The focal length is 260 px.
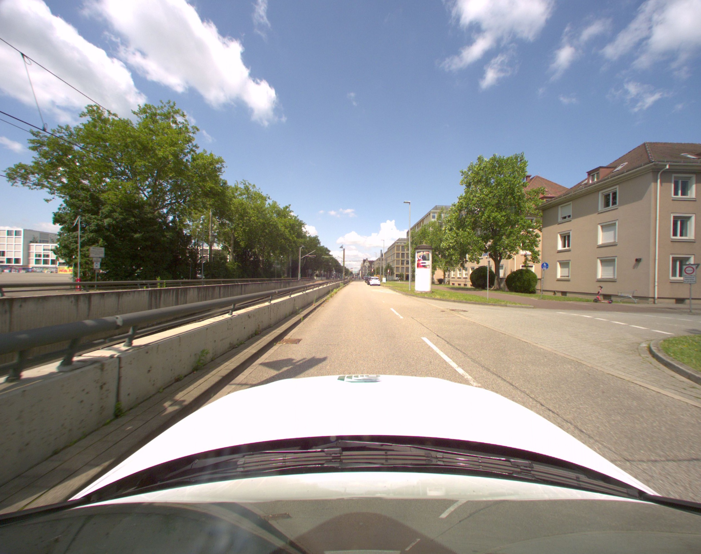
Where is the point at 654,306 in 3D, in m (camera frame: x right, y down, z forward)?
(20.96, 2.14, 18.40)

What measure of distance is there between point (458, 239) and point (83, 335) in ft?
99.4

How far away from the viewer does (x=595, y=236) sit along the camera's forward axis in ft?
78.2

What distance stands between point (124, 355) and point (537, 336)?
8.52m

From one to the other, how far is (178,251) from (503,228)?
118ft

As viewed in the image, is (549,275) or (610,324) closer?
(610,324)

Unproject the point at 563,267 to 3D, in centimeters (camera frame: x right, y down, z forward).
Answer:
(2194, -77, 2767)

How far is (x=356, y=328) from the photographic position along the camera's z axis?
26.6ft

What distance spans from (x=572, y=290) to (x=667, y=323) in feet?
60.2

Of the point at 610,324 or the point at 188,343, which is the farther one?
the point at 610,324

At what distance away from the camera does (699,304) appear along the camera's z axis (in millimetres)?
19317

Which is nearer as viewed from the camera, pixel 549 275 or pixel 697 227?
pixel 697 227

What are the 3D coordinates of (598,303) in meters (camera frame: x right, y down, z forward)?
(17.70, 2.05, 19.12)

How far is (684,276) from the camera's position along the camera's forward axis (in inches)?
616

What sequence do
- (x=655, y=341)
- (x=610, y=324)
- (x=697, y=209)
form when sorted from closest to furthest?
(x=655, y=341)
(x=610, y=324)
(x=697, y=209)

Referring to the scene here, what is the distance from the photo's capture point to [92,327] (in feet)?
7.80

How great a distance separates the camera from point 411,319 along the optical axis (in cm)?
977

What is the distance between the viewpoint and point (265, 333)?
6.53 metres

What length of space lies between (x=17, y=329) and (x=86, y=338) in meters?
9.66

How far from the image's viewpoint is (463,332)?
24.2ft

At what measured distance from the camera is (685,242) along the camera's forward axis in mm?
19290

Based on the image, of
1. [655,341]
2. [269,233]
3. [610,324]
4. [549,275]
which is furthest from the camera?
[269,233]

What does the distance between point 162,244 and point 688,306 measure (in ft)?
145
